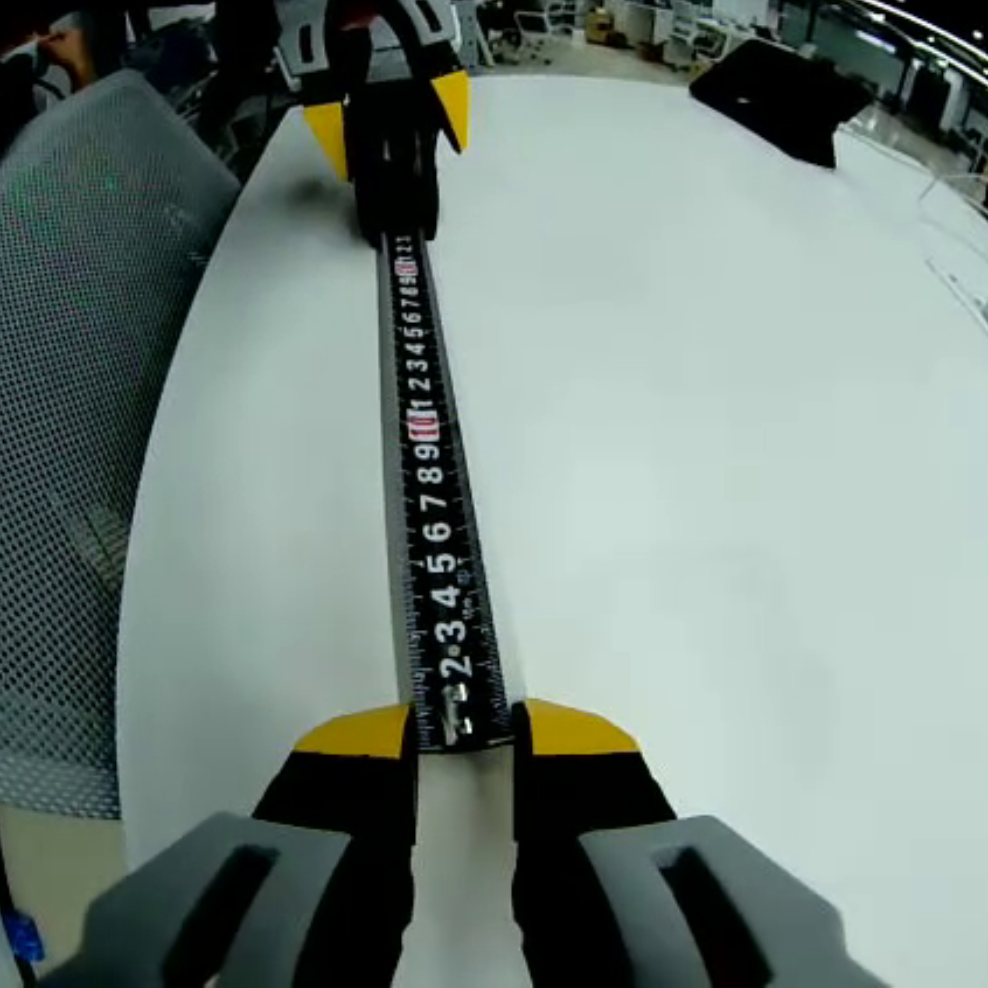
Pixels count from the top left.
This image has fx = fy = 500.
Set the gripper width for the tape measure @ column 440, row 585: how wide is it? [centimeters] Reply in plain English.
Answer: For the tape measure @ column 440, row 585, the width is 2.5 cm.
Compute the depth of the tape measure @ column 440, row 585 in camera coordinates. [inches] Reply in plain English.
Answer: From where the picture was taken, the tape measure @ column 440, row 585 is about 5.5 in away.
